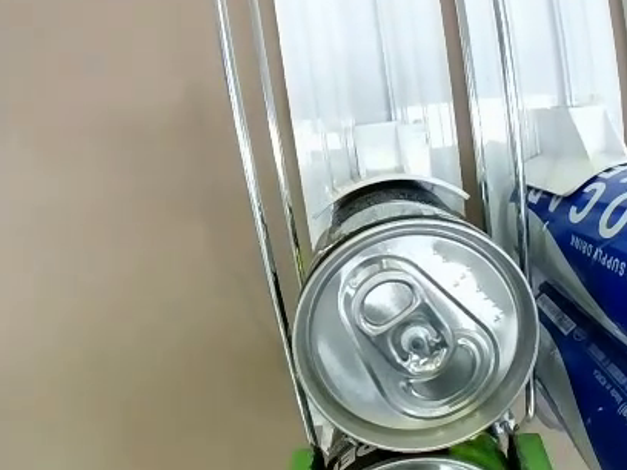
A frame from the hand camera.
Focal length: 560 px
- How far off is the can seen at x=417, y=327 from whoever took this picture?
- about 11.3cm
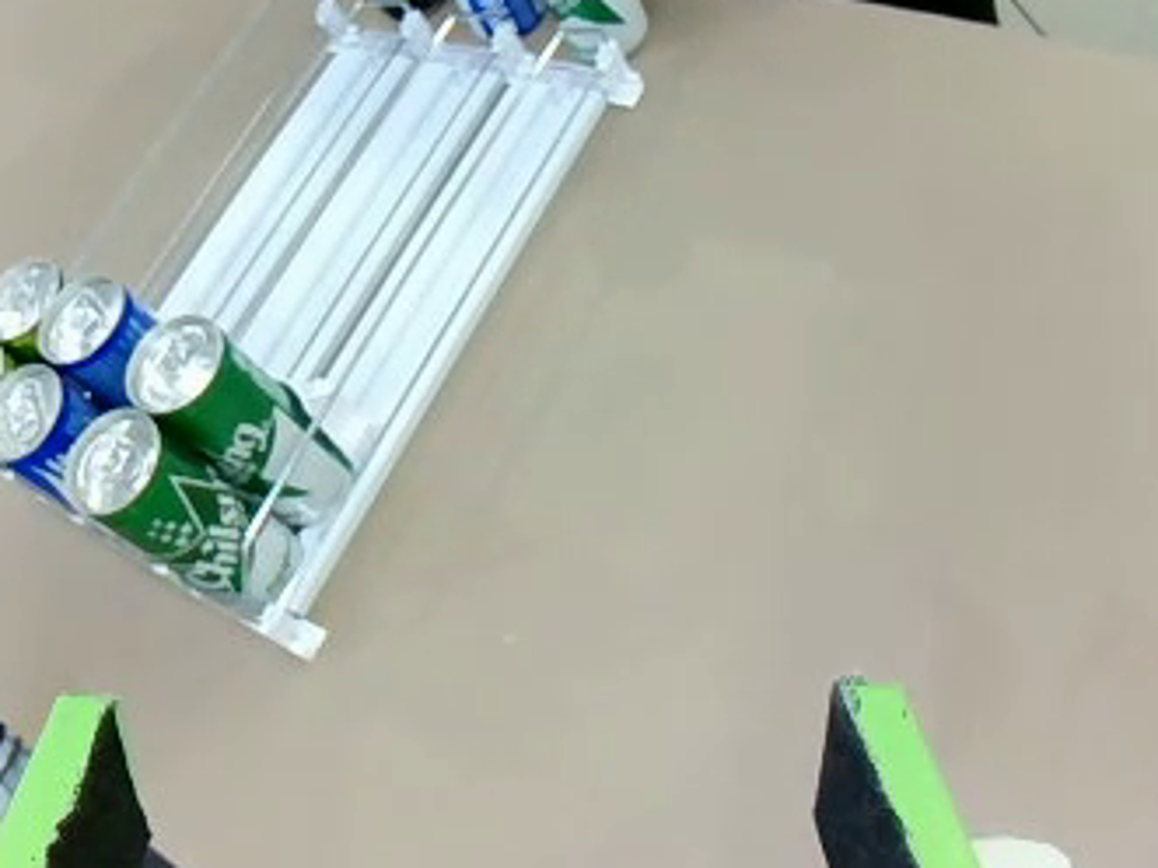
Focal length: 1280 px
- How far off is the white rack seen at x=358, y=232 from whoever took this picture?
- about 75.9cm
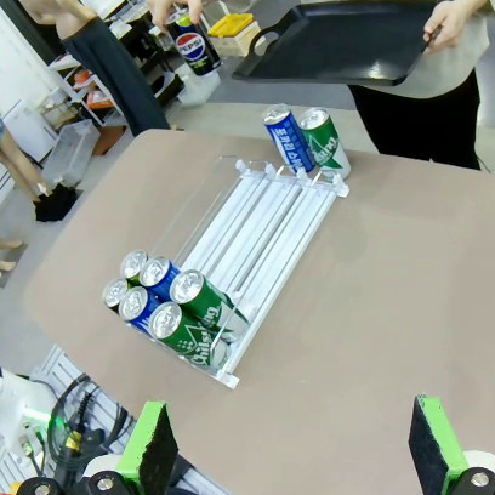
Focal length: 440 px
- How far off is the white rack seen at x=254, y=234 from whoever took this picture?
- about 76.3cm
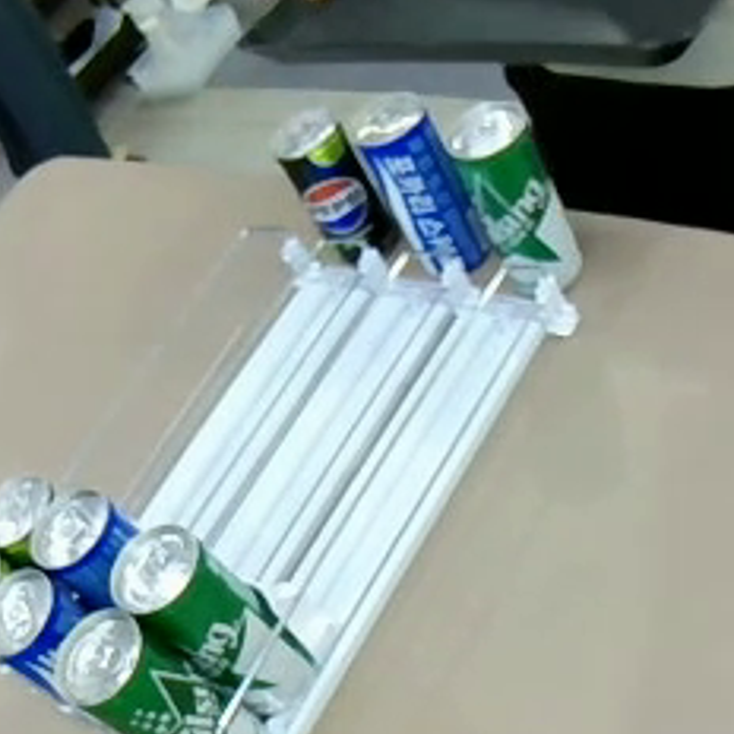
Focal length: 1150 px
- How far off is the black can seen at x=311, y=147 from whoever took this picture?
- about 76.2cm
